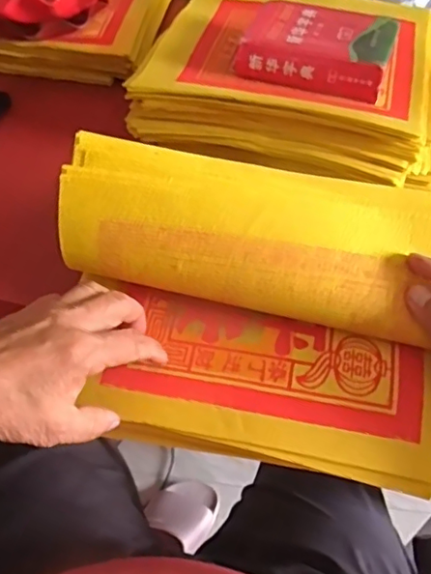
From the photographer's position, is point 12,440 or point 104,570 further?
point 104,570

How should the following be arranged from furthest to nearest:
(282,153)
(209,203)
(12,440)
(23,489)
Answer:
(282,153)
(23,489)
(209,203)
(12,440)

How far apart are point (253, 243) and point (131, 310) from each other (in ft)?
0.292

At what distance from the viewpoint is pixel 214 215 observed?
369mm

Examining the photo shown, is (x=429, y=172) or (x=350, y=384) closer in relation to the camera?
(x=350, y=384)

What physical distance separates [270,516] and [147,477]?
46.0 cm

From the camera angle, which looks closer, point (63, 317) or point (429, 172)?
point (63, 317)

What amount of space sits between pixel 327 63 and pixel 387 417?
31.6 centimetres

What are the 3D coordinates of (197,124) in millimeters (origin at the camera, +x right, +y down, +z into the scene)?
(-16, -148, 527)

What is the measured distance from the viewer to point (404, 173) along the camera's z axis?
506 millimetres

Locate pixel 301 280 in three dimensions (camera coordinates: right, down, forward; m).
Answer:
(0.055, -0.004, 0.373)

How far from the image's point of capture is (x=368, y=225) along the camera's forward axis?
0.385m

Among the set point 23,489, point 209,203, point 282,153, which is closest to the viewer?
point 209,203

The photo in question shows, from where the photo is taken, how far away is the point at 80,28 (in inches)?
25.19

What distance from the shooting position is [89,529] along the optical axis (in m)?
0.472

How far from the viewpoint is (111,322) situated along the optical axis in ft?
1.176

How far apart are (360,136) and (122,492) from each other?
1.260 ft

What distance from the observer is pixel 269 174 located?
382 mm

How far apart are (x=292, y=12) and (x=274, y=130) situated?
139mm

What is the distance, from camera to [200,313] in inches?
16.22

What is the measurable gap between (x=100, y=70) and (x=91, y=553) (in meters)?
0.492

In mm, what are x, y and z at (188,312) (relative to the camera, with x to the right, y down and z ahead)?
(-19, 18, 413)

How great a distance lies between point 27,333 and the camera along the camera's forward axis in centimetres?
31.9
